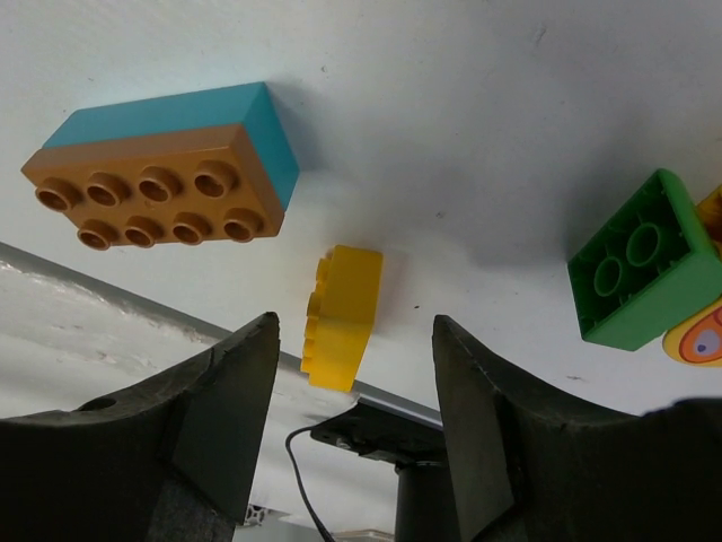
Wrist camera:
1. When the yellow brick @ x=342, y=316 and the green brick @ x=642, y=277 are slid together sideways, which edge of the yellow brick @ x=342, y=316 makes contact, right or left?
right
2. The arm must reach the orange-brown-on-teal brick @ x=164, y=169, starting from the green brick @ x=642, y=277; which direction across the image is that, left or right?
left
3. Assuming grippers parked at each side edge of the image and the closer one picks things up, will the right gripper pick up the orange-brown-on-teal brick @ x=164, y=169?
no
